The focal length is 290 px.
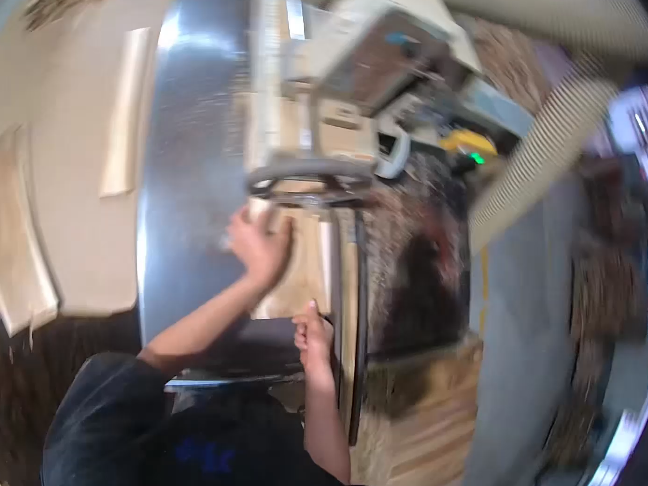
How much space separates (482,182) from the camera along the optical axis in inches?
32.22

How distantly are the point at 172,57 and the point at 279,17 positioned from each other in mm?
311

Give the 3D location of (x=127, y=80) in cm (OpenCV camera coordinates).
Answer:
(-45.6, -41.0, 49.4)

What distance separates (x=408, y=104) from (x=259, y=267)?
402 millimetres

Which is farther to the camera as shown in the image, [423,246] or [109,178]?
[423,246]

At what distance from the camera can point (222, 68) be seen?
1.906 feet

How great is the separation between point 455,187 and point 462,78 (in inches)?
16.23

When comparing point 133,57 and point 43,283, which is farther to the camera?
point 133,57

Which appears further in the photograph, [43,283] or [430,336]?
[430,336]

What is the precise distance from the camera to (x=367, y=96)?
435mm

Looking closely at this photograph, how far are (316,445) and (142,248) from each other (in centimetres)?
50.5

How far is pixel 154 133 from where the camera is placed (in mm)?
516

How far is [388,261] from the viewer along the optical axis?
2.293 ft

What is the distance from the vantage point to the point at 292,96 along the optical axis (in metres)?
0.43

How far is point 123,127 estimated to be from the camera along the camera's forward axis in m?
0.49

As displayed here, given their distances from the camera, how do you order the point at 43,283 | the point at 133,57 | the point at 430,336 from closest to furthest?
the point at 43,283
the point at 133,57
the point at 430,336

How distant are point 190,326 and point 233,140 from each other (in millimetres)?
404

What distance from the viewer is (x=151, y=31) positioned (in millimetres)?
517

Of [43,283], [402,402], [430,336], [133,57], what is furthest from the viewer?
[402,402]

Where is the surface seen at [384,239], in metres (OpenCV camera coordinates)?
(0.149, -0.009, 0.698)

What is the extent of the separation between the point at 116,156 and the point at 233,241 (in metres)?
0.34

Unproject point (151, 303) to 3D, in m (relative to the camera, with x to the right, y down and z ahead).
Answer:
(-0.349, 0.124, 0.499)

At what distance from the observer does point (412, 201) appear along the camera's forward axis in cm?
74.3
